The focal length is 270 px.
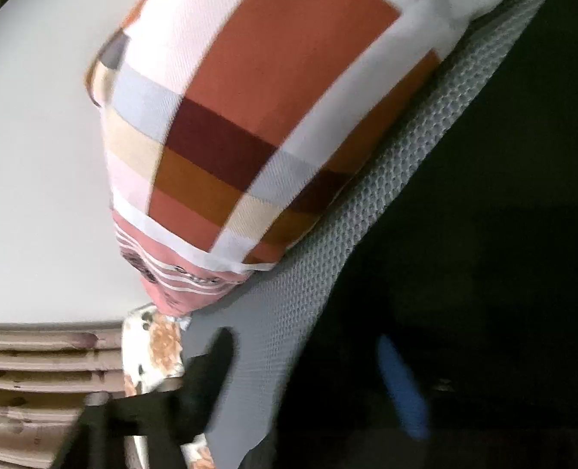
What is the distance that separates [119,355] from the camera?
0.847m

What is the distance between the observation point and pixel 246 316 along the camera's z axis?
0.272m

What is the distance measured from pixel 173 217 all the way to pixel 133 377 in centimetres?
84.6

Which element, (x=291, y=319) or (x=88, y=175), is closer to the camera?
(x=291, y=319)

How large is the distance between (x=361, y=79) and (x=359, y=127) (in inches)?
0.89

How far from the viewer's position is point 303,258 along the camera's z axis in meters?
0.190

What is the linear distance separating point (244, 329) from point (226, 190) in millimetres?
202

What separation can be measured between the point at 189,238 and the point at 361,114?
117 millimetres

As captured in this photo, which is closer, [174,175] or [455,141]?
[455,141]

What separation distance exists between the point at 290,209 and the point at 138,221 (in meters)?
0.105

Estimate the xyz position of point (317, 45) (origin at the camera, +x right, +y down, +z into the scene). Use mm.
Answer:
(9, -68, 76)

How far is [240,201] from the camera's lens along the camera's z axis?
0.416 ft

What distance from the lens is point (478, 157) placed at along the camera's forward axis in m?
0.084

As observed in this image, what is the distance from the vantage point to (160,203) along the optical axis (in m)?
0.139

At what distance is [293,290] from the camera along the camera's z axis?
0.200 metres

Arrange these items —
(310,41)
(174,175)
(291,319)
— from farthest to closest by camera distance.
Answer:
(291,319) → (174,175) → (310,41)

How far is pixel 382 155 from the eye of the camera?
0.438 ft

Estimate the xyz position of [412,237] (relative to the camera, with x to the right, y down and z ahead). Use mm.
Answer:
(55, 1, 110)

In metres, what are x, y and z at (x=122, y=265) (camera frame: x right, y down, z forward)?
(-0.387, 0.061, 0.527)

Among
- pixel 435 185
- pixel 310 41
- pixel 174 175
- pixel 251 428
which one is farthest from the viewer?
pixel 251 428

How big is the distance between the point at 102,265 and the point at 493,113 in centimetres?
67.3

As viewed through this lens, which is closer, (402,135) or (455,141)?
(455,141)

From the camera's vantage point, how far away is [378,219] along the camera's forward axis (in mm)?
132
